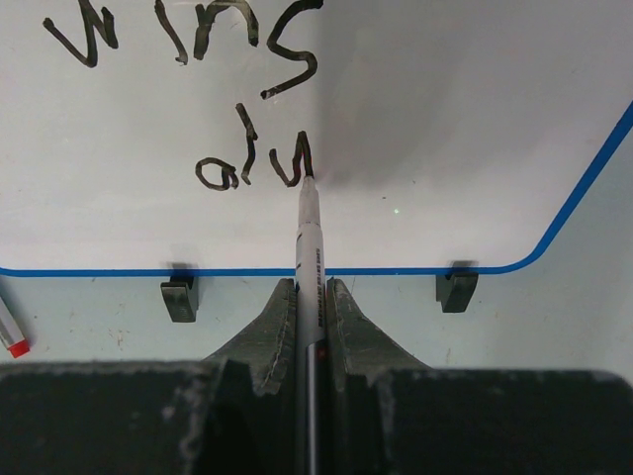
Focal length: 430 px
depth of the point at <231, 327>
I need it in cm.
25.2 centimetres.
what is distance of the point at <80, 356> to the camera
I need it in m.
0.251 metres.
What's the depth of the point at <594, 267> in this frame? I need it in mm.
256 millimetres.
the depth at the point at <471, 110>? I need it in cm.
15.2 centimetres.
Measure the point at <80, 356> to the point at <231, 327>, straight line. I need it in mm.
92 millimetres.
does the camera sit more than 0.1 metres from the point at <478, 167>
Yes.
